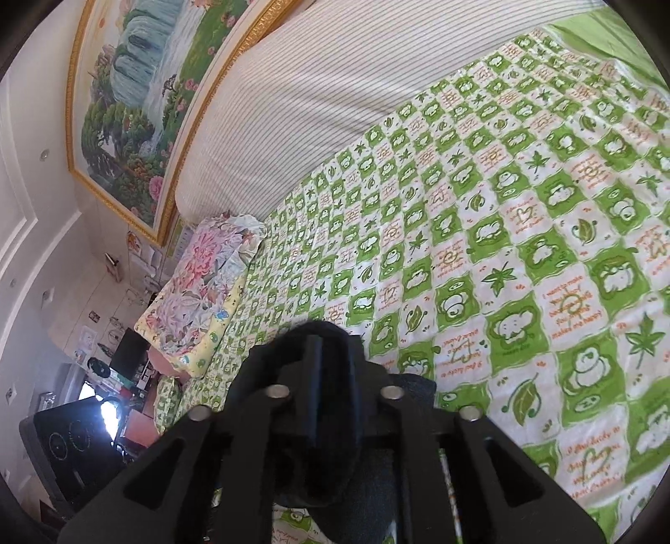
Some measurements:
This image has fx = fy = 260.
pixel <527, 166> or pixel <238, 301> nearer camera: Pixel <527, 166>.
the floral pillow depth value: 0.63 metres.
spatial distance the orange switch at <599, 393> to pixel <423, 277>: No orange switch in this image.
